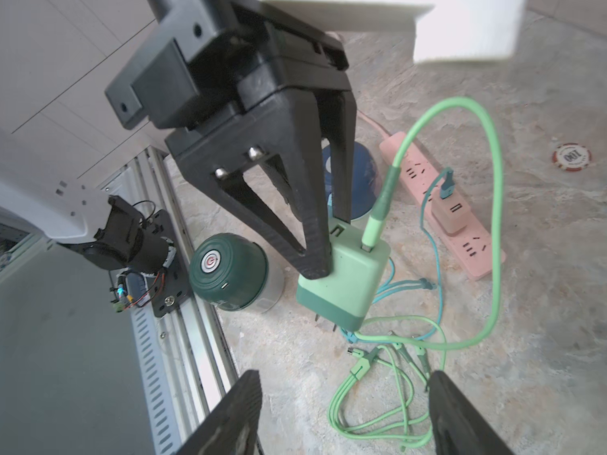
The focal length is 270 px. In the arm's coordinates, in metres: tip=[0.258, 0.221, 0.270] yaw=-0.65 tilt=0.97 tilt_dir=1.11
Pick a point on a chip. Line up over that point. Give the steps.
Chip: at (572, 157)
Where the gripper would land: (401, 381)
Gap right in the picture ≈ 0.245 m
Gap up in the picture ≈ 0.244 m
Picture right, in the arm's axes = (cos(yaw), sin(yaw)) = (cos(-0.65), sin(-0.65)) = (0.796, -0.605)
Picture up, in the arm's axes = (-sin(yaw), cos(yaw)) = (0.605, 0.796)
Move = gap right × picture right + gap up × picture up = 0.245 × (0.796, -0.605) + 0.244 × (0.605, 0.796) = (0.343, 0.046) m
Goal = tip + move = (0.258, 0.221) + (0.343, 0.046) = (0.601, 0.267) m
Distance to move = √(0.343² + 0.046²) = 0.346 m
Lined up before the move (within 0.02 m)? 0.346 ≥ 0.02, so no
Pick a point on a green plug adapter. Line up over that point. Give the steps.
Green plug adapter: at (343, 277)
Where the gripper would land: (401, 381)
Gap right in the picture ≈ -0.009 m
Gap up in the picture ≈ 0.046 m
Picture right, in the arm's axes = (cos(yaw), sin(yaw)) = (cos(-0.65), sin(-0.65)) = (0.796, -0.605)
Picture up, in the arm's axes = (-sin(yaw), cos(yaw)) = (0.605, 0.796)
Move = gap right × picture right + gap up × picture up = -0.009 × (0.796, -0.605) + 0.046 × (0.605, 0.796) = (0.021, 0.042) m
Goal = tip + move = (0.258, 0.221) + (0.021, 0.042) = (0.279, 0.263) m
Distance to move = √(0.021² + 0.042²) = 0.047 m
Lined up before the move (within 0.02 m)? 0.047 ≥ 0.02, so no
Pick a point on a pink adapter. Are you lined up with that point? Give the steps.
Pink adapter: at (452, 214)
Where the gripper would land: (401, 381)
Gap right in the picture ≈ 0.076 m
Gap up in the picture ≈ 0.152 m
Picture right, in the arm's axes = (cos(yaw), sin(yaw)) = (cos(-0.65), sin(-0.65)) = (0.796, -0.605)
Picture up, in the arm's axes = (-sin(yaw), cos(yaw)) = (0.605, 0.796)
Move = gap right × picture right + gap up × picture up = 0.076 × (0.796, -0.605) + 0.152 × (0.605, 0.796) = (0.152, 0.075) m
Goal = tip + move = (0.258, 0.221) + (0.152, 0.075) = (0.410, 0.296) m
Distance to move = √(0.152² + 0.075²) = 0.169 m
Lined up (within 0.02 m)? 0.169 ≥ 0.02, so no
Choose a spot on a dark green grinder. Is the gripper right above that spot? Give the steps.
Dark green grinder: at (228, 270)
Where the gripper would land: (401, 381)
Gap right in the picture ≈ -0.179 m
Gap up in the picture ≈ 0.105 m
Picture right, in the arm's axes = (cos(yaw), sin(yaw)) = (cos(-0.65), sin(-0.65)) = (0.796, -0.605)
Picture up, in the arm's axes = (-sin(yaw), cos(yaw)) = (0.605, 0.796)
Move = gap right × picture right + gap up × picture up = -0.179 × (0.796, -0.605) + 0.105 × (0.605, 0.796) = (-0.079, 0.192) m
Goal = tip + move = (0.258, 0.221) + (-0.079, 0.192) = (0.179, 0.413) m
Distance to move = √((-0.079)² + 0.192²) = 0.208 m
Lined up (within 0.02 m)? 0.208 ≥ 0.02, so no
